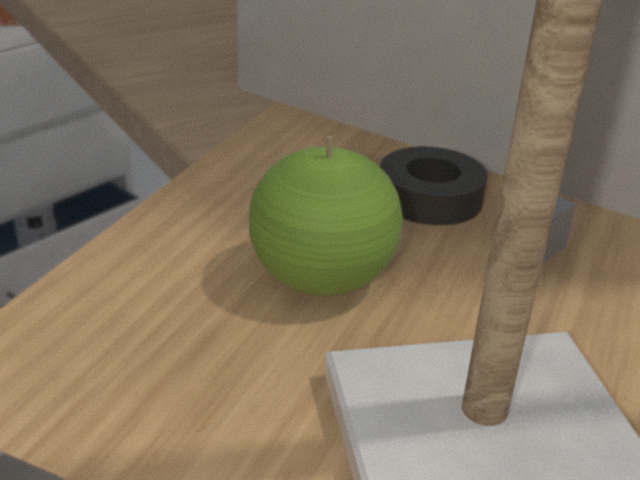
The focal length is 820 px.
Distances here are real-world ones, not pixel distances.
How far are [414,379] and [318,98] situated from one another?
0.972 feet

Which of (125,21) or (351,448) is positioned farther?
(125,21)

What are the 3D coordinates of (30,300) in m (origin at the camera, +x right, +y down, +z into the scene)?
(-0.137, 0.029, 0.387)

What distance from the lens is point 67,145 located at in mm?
1383

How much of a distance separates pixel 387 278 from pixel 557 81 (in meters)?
0.194

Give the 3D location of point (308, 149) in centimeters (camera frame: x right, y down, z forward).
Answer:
(-0.5, -4.3, 38.6)

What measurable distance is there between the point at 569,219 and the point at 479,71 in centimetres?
11.6

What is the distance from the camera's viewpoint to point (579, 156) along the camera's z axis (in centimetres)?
48.3

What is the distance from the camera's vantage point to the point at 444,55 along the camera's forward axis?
1.660ft

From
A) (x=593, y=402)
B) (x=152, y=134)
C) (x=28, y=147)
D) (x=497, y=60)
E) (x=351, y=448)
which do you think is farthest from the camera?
(x=28, y=147)

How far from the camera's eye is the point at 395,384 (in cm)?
32.6

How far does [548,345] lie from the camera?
351mm

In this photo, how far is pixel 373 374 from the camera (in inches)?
13.02

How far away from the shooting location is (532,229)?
262 millimetres

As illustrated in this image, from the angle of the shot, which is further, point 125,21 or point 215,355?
point 125,21

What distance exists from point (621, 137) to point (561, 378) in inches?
7.37

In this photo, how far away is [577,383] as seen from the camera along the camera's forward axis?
33.1cm

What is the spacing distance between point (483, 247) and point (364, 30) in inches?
6.94

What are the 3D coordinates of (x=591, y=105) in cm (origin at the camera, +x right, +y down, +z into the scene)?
(15.4, -7.6, 46.5)

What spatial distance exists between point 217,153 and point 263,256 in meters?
0.165

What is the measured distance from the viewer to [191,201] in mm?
472

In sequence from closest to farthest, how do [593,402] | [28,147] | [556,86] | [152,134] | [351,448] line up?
[556,86], [351,448], [593,402], [152,134], [28,147]

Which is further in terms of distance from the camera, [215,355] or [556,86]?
[215,355]
